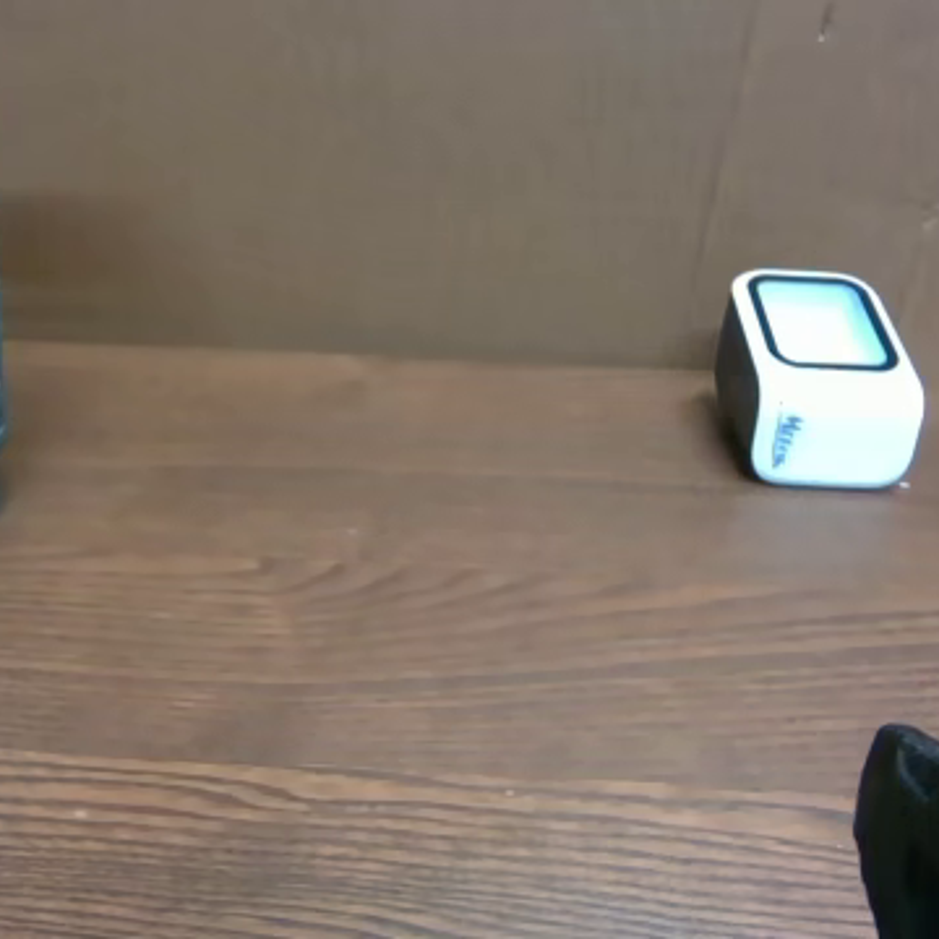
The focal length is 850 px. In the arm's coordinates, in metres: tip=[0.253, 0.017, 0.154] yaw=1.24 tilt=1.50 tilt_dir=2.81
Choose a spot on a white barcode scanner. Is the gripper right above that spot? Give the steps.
White barcode scanner: at (820, 379)
Where the gripper would land: below the picture
Gap right in the picture ≈ 0.228 m
Gap up in the picture ≈ 0.352 m
Picture right, in the arm's axes = (cos(yaw), sin(yaw)) = (cos(1.24), sin(1.24)) = (0.325, 0.946)
Picture up, in the arm's axes = (-sin(yaw), cos(yaw)) = (-0.946, 0.325)
Move = gap right × picture right + gap up × picture up = 0.228 × (0.325, 0.946) + 0.352 × (-0.946, 0.325) = (-0.259, 0.330) m
Target = tip + move = (0.253, 0.017) + (-0.259, 0.330) = (-0.006, 0.347) m
Length of the move = √((-0.259)² + 0.330²) = 0.420 m
Lined up (within 0.02 m)? 0.420 ≥ 0.02, so no
